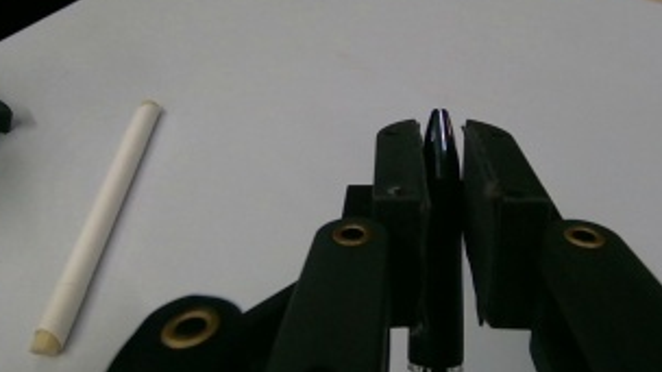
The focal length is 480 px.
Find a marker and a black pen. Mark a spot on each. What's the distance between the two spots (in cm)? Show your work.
Marker: pixel (62, 310), depth ≈ 21.0 cm
Black pen: pixel (434, 349), depth ≈ 8.9 cm
Difference across the image ≈ 16.1 cm
Depth difference = 21.0 − 8.9 = 12.1 cm
Total distance = √(difference across the image² + depth difference²) = √(16.1² + 12.1²) = 20.1 cm
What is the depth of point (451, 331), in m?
0.089
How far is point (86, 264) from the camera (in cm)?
22.6
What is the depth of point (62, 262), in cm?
23.5
